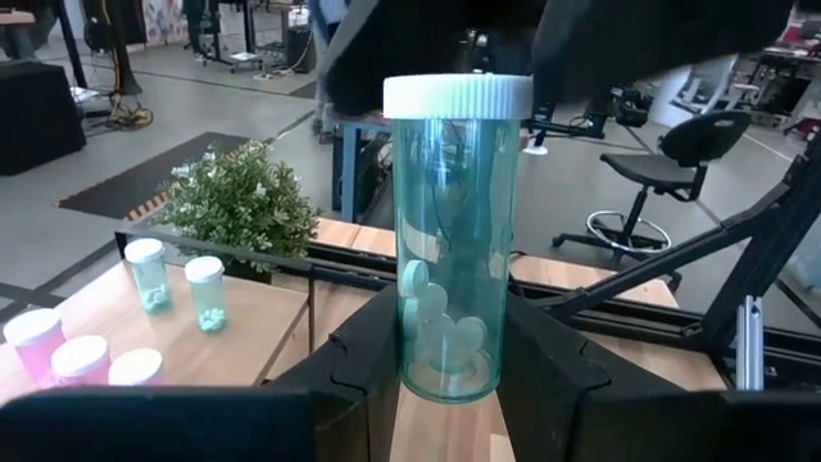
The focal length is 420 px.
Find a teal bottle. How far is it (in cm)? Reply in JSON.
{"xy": [454, 244], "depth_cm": 8.5}
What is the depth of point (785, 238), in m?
0.49
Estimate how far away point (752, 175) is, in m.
3.74
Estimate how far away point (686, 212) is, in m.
2.90
